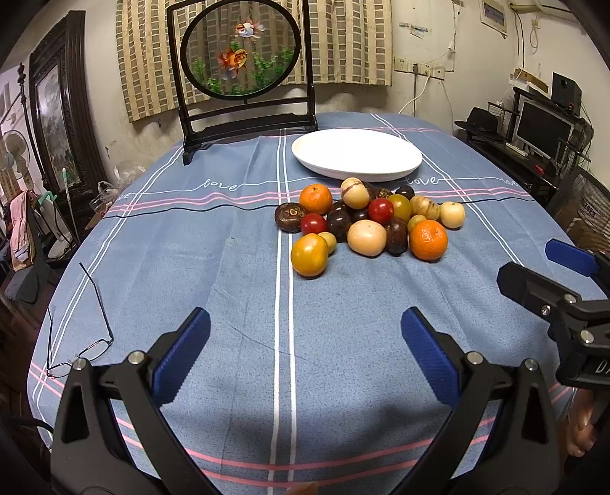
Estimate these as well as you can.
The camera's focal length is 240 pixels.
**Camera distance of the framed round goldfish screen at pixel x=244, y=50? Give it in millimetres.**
419 mm

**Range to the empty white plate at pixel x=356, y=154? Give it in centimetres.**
46.1 cm

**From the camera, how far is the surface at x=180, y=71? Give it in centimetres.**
42.8 cm

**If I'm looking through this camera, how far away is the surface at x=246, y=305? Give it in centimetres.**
21.4 cm

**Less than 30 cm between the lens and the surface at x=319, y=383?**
Yes

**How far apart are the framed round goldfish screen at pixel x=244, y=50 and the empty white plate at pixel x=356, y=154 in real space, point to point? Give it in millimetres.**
388 mm

